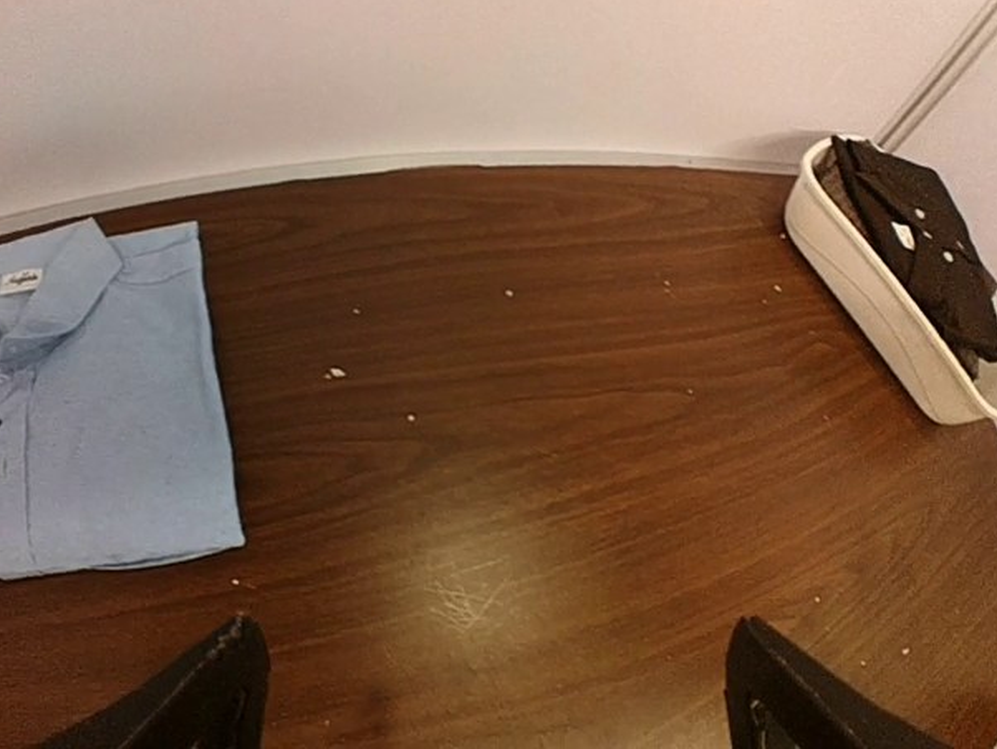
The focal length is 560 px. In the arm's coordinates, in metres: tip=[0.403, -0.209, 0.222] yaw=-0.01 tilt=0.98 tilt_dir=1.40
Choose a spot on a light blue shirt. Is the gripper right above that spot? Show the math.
Light blue shirt: at (98, 434)
Where the gripper would land: (403, 660)
Error right in the picture: about -0.186 m
Error up in the picture: about 0.095 m
Picture right, in the arm's axes = (cos(yaw), sin(yaw)) = (cos(-0.01), sin(-0.01)) = (1.000, -0.010)
Picture up, in the arm's axes = (-sin(yaw), cos(yaw)) = (0.010, 1.000)
Move = error right * picture right + error up * picture up = -0.186 * (1.000, -0.010) + 0.095 * (0.010, 1.000) = (-0.185, 0.097) m
Goal = tip + move = (0.403, -0.209) + (-0.185, 0.097) = (0.218, -0.112) m
Length of the move = sqrt((-0.185)^2 + 0.097^2) = 0.209 m
Lined up (within 0.02 m)? 0.209 >= 0.02, so no
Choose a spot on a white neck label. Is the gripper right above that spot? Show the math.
White neck label: at (19, 282)
Where the gripper would land: (403, 660)
Error right in the picture: about -0.288 m
Error up in the picture: about 0.185 m
Picture right, in the arm's axes = (cos(yaw), sin(yaw)) = (cos(-0.01), sin(-0.01)) = (1.000, -0.010)
Picture up, in the arm's axes = (-sin(yaw), cos(yaw)) = (0.010, 1.000)
Move = error right * picture right + error up * picture up = -0.288 * (1.000, -0.010) + 0.185 * (0.010, 1.000) = (-0.286, 0.188) m
Goal = tip + move = (0.403, -0.209) + (-0.286, 0.188) = (0.117, -0.021) m
Length of the move = sqrt((-0.286)^2 + 0.188^2) = 0.342 m
Lined up (within 0.02 m)? 0.342 >= 0.02, so no
